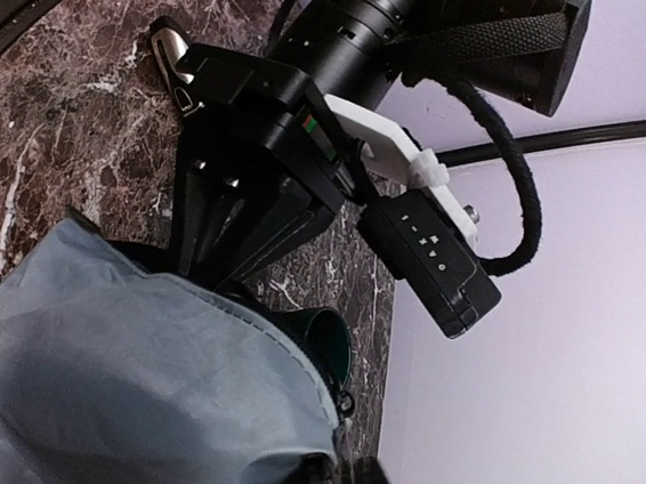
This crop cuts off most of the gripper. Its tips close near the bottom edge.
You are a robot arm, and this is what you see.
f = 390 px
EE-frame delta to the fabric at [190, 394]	Left 36 millimeters, up 24 millimeters and forward 4 millimeters.
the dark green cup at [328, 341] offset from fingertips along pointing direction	268 millimeters.
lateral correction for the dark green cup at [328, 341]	Left.
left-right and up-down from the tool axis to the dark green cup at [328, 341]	Left 12 millimeters and down 147 millimeters.
